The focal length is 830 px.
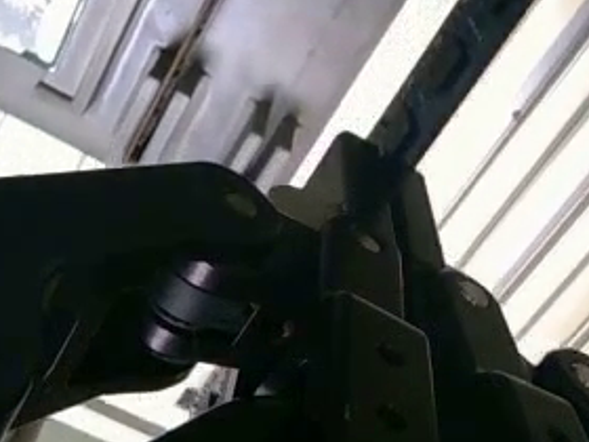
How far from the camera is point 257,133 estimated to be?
0.876 feet

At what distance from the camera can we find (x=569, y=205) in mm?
299

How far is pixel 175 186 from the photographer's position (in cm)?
10.7

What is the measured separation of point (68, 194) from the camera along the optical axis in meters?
0.096

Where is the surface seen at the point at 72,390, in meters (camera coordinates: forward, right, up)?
(0.095, -0.025, -0.019)

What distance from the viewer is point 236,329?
0.110m

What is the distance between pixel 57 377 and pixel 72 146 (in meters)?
0.210

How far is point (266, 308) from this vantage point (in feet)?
0.368

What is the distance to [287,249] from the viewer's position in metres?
0.114

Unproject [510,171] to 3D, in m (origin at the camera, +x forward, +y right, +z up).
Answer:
(0.295, 0.077, 0.018)

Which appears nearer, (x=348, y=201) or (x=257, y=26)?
(x=348, y=201)

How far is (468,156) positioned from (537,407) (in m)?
0.209

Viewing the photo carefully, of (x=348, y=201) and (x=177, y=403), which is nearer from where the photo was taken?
(x=348, y=201)

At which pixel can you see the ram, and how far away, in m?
[478,19], 0.133 m

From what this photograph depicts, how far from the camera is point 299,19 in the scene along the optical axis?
0.264m

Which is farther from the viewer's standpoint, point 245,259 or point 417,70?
point 417,70

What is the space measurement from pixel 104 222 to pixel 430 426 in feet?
0.139

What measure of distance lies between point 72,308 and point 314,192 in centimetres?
5.1
